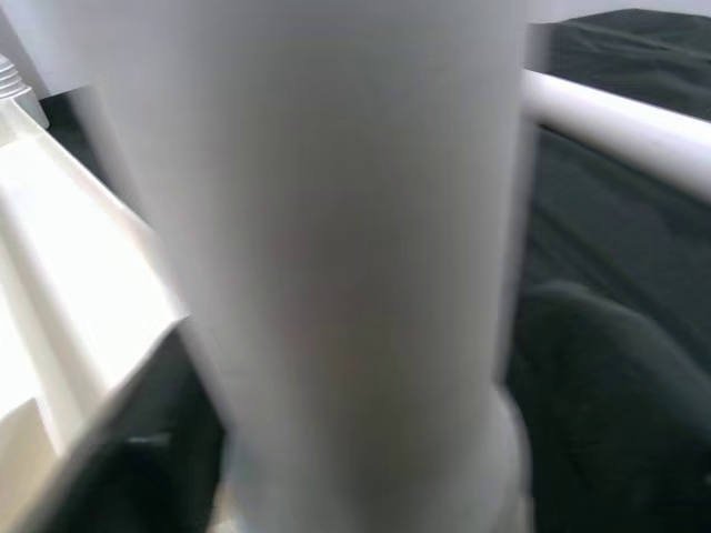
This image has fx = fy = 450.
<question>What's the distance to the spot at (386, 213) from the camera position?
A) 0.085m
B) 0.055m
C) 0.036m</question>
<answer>B</answer>
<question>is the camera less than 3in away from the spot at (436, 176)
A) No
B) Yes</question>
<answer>B</answer>
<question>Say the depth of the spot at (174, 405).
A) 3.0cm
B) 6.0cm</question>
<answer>B</answer>
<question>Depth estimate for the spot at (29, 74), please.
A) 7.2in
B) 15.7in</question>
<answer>B</answer>
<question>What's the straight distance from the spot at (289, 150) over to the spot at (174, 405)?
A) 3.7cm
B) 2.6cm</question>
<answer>A</answer>
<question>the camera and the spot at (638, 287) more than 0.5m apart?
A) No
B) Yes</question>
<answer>A</answer>
